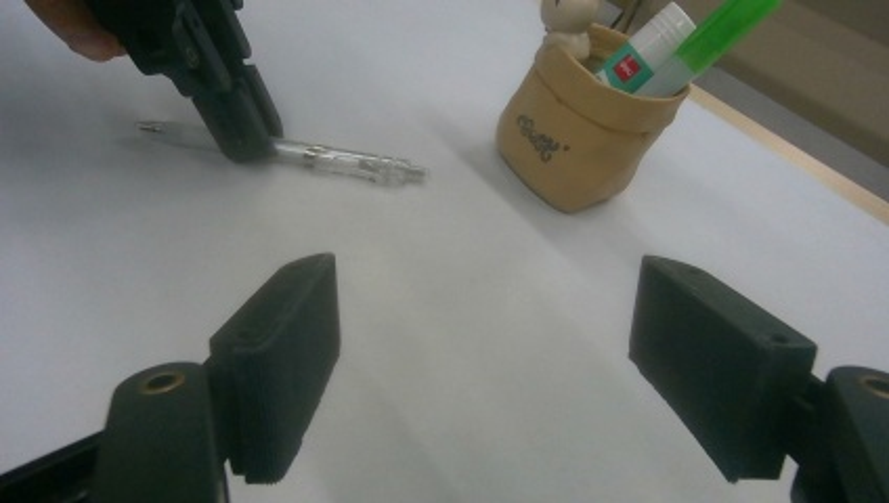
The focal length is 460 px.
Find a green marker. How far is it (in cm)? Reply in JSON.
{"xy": [705, 53], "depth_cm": 20.2}
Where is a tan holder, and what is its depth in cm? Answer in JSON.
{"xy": [579, 130], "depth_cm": 22.6}
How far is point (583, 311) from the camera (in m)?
0.218
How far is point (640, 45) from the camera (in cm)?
22.6
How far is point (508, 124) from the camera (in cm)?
26.4
